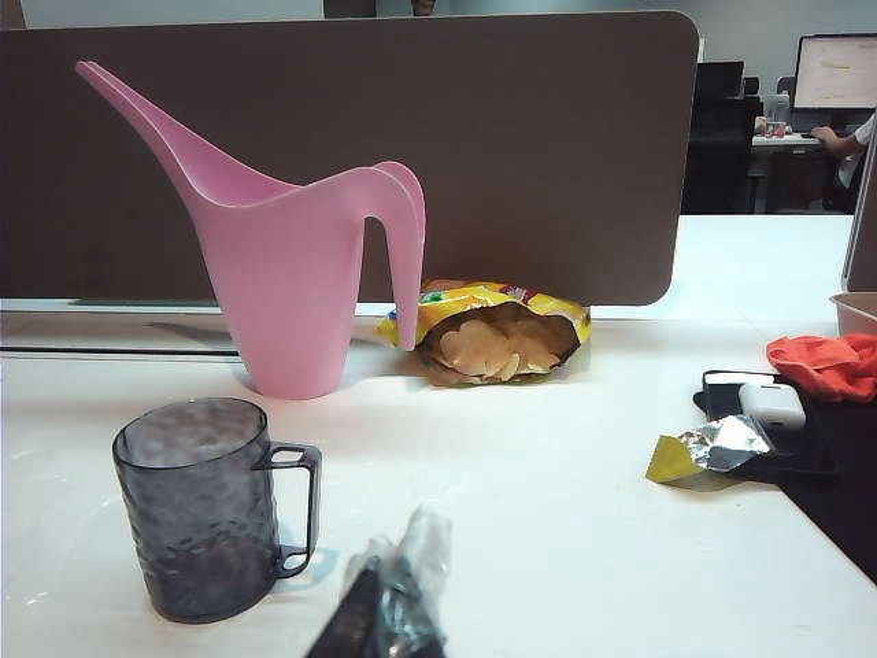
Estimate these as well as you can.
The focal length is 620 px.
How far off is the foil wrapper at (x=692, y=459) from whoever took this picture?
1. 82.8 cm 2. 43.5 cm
2
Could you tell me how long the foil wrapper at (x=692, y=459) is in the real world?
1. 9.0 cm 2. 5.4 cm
1
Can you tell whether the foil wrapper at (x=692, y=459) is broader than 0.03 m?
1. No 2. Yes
2
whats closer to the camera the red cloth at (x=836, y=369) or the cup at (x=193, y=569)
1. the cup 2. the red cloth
1
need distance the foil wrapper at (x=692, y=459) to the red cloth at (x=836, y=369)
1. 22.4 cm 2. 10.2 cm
1
